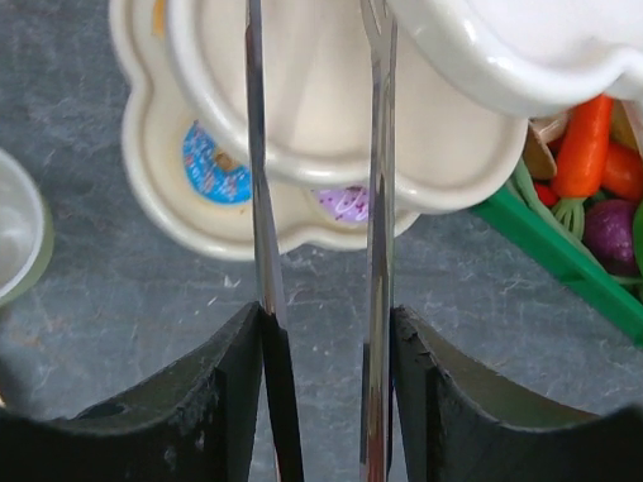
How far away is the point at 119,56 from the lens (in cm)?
33.8

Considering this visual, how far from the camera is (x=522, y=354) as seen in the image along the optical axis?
1.516ft

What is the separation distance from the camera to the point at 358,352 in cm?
39.6

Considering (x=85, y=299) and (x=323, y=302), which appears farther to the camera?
(x=323, y=302)

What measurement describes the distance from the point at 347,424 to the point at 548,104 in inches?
11.84

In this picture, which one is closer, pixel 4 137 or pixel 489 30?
pixel 489 30

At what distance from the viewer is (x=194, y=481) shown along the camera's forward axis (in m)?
0.068

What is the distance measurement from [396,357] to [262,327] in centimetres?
3.8

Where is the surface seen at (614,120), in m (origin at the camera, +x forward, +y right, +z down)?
(0.433, 0.260, -0.106)

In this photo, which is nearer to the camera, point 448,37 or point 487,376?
point 487,376

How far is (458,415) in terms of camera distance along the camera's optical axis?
7.1 centimetres

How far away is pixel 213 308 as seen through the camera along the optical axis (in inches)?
14.03

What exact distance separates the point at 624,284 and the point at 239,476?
49.9 centimetres

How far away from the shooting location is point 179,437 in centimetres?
6.5

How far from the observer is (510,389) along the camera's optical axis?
84mm

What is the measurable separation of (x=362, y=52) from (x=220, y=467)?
228 millimetres

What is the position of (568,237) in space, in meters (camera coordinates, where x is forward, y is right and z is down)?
(0.429, 0.218, -0.003)

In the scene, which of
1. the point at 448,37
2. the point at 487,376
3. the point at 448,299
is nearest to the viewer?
the point at 487,376

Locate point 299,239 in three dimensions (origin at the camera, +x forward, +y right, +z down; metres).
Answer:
(0.371, -0.016, -0.001)

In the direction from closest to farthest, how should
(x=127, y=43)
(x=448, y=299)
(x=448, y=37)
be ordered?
(x=448, y=37)
(x=127, y=43)
(x=448, y=299)

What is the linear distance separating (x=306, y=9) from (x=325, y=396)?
27.0 cm

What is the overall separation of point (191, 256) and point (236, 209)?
0.046 meters

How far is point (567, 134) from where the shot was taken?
0.422 m
